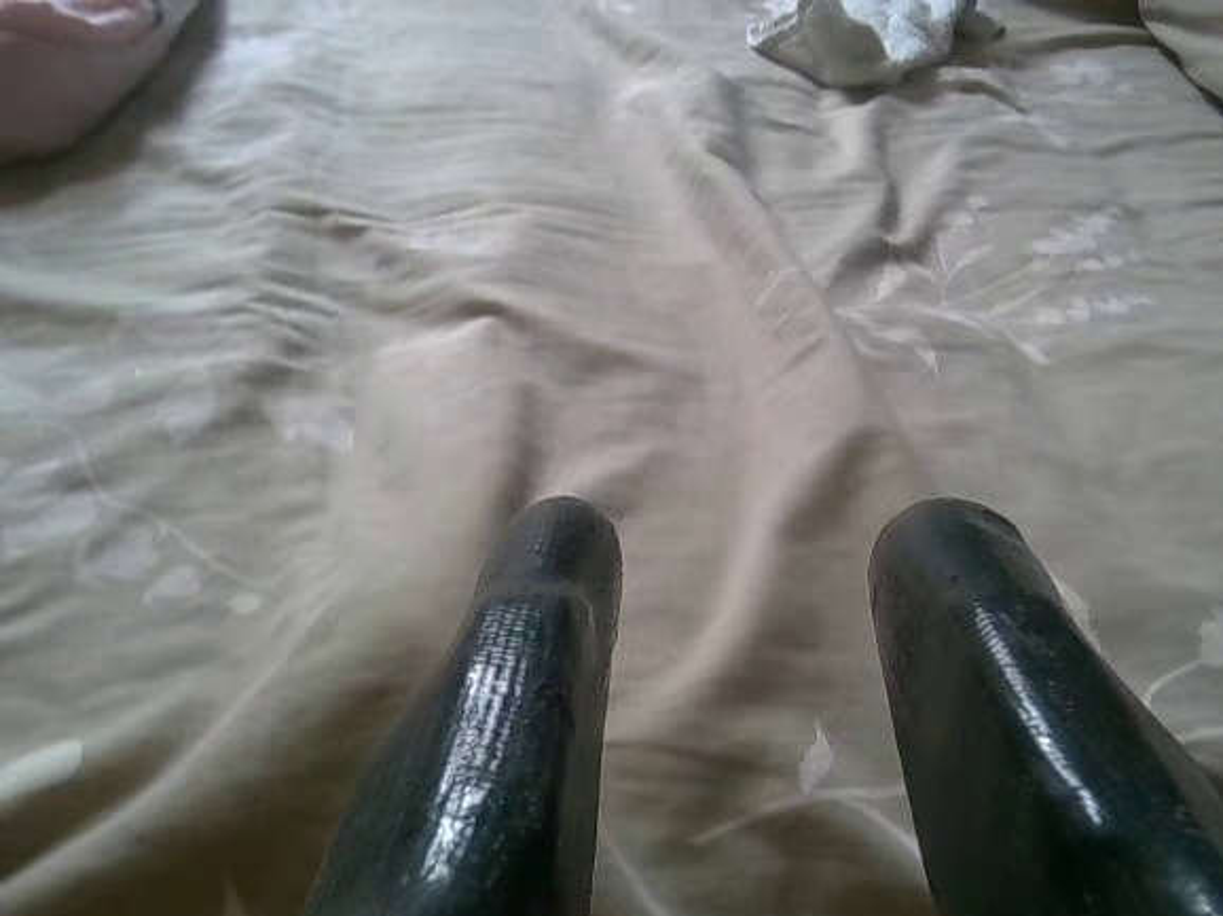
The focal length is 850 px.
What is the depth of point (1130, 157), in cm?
47.9
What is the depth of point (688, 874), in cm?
20.0
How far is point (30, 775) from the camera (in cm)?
19.8
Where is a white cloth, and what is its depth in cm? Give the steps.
Location: (868, 32)
Endpoints: (750, 45), (953, 45)
Size in the image = 953 - 750 = 203 px
Physical size: about 13.0 cm
Distance from the camera = focal length * physical size / size in the image = 850 * 13.0 / 203 = 54.4 cm
